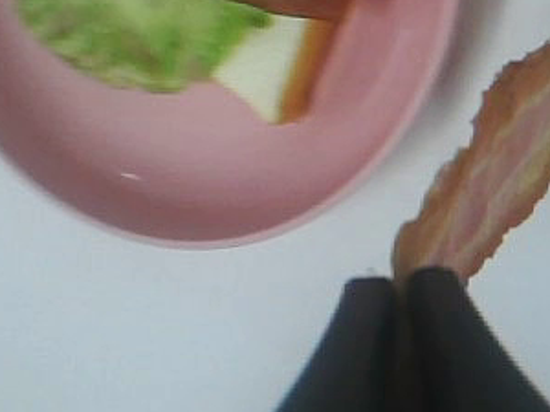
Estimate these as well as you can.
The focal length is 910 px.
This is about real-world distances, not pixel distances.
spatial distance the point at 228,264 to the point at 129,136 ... 6.0 cm
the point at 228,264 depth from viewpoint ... 34.9 cm
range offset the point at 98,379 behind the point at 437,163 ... 7.7 cm
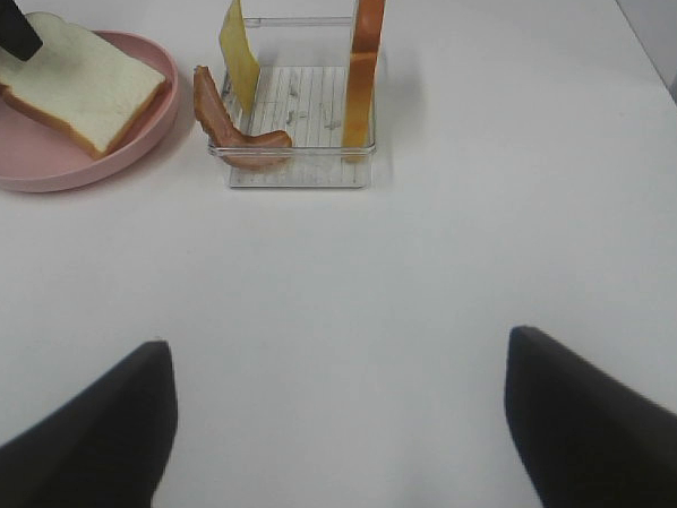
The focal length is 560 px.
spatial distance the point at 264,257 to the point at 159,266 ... 8.0 cm
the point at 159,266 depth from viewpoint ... 43.1 cm
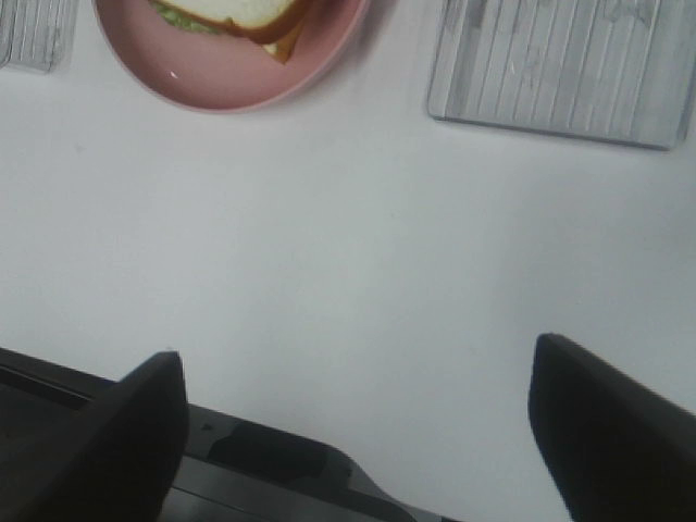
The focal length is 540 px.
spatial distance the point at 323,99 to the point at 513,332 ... 19.8 cm
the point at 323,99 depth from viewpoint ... 37.2 cm
